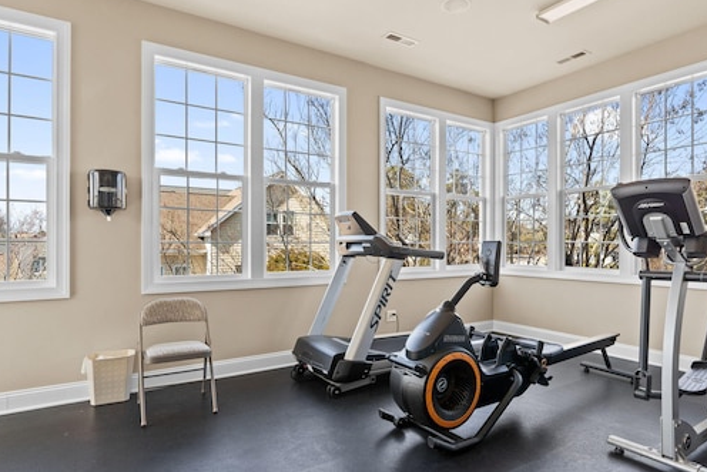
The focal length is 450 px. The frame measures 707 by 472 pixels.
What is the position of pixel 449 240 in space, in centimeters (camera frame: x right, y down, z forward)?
(128, 6, 587)

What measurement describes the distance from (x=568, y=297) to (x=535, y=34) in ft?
9.63

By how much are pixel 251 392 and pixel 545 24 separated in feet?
13.7

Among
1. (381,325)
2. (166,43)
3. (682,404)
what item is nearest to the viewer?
(682,404)

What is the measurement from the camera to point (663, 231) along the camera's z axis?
233 cm

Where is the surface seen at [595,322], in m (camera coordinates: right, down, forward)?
(2.73, 0.98, 4.92)

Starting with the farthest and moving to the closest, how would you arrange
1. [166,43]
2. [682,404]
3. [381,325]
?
[381,325] → [166,43] → [682,404]

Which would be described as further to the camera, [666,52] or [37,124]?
[666,52]

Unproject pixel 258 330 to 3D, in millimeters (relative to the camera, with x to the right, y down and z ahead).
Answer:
(-898, 903, 4380)

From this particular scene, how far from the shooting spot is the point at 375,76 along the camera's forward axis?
5.18 m

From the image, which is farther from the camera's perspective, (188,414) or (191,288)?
(191,288)

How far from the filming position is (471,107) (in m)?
6.03

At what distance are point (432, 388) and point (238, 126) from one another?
3.07 m

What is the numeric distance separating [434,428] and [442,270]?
3.11 metres

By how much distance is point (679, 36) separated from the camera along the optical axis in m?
4.21

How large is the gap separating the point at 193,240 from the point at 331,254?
1.40 metres

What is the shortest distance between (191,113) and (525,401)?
3.77m

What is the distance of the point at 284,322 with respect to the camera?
452 cm

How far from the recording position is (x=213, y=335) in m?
4.17

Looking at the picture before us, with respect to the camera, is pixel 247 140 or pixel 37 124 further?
pixel 247 140

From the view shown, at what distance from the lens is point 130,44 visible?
387cm

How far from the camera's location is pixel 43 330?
3531 mm

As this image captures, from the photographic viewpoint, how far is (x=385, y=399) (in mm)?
3512
